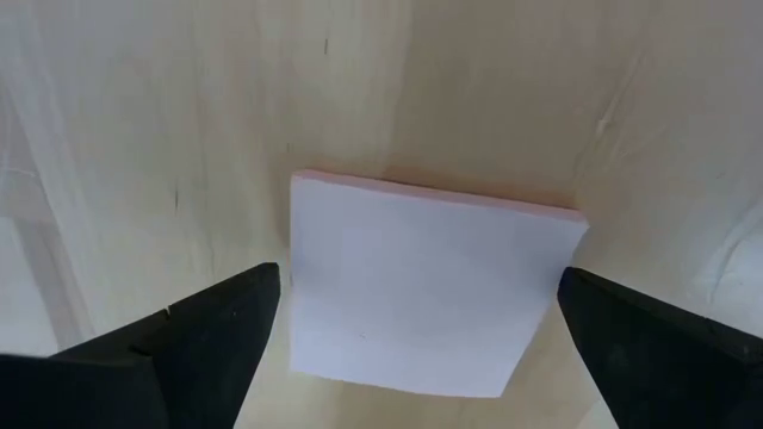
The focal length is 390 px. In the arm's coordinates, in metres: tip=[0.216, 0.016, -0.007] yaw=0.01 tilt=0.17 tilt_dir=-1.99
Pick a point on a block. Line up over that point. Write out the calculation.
Block: pixel (430, 286)
Going straight down, the gripper lands at: (420, 276)
Error right in the picture ≈ 0.004 m
Error up in the picture ≈ -0.004 m
Picture right, in the arm's axes = (cos(yaw), sin(yaw)) = (cos(0.01), sin(0.01)) = (1.000, 0.010)
Picture up, in the arm's axes = (-sin(yaw), cos(yaw)) = (-0.010, 1.000)
Move = error right * picture right + error up * picture up = 0.004 * (1.000, 0.010) + (-0.004) * (-0.010, 1.000) = (0.004, -0.004) m
Goal = tip + move = (0.216, 0.016) + (0.004, -0.004) = (0.220, 0.012) m
Distance to move = sqrt(0.004^2 + (-0.004)^2) = 0.006 m
Already lined up (within 0.02 m)? 0.006 < 0.02, so yes
